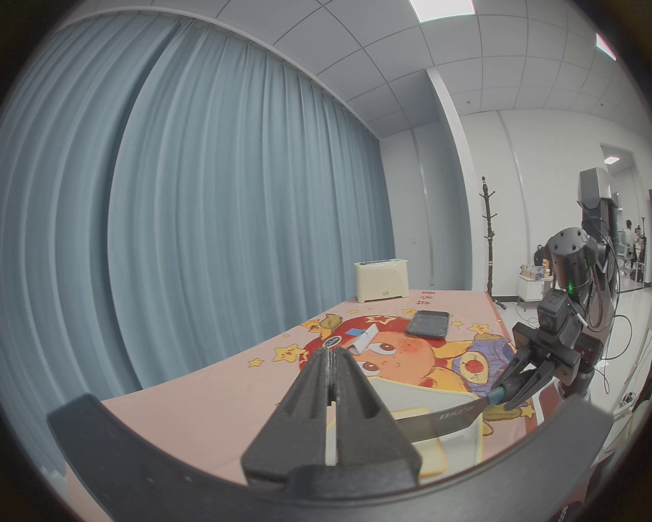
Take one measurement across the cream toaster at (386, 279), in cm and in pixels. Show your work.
Real span: about 22.6 cm
Edge pixels: (355, 283), (408, 277)
Apparent span = sqrt((408 - 355)^2 + (283 - 277)^2) = 53 px
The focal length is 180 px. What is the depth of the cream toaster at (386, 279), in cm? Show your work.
Depth = focal length * real span / apparent span = 180 * 22.6 / 53 = 76.8 cm
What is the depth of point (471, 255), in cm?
133.4
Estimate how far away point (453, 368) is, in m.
0.254
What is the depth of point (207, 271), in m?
0.755
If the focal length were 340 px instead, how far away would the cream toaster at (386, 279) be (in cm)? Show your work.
Depth = focal length * real span / apparent span = 340 * 22.6 / 53 = 145.0 cm
